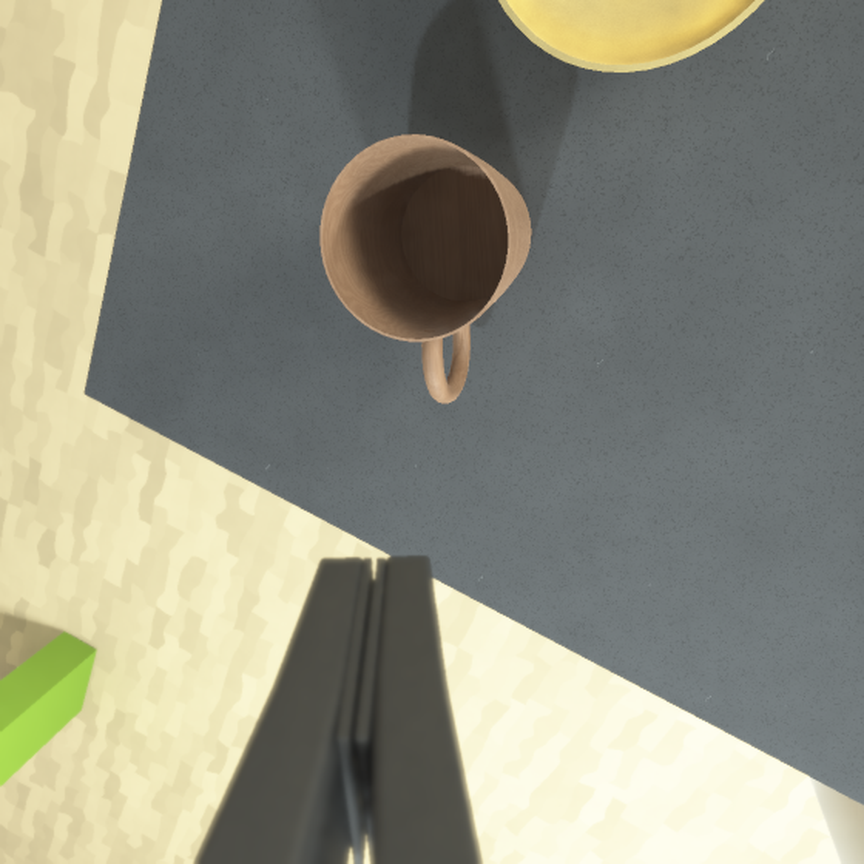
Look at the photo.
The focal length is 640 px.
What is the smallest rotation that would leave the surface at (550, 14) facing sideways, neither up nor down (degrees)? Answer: 51
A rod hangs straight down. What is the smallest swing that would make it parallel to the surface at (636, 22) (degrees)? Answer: 59
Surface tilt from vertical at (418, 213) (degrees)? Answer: 90
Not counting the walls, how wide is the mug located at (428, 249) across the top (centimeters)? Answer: 8
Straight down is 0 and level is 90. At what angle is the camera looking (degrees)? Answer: 24
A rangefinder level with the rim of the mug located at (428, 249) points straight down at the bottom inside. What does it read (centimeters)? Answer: 11
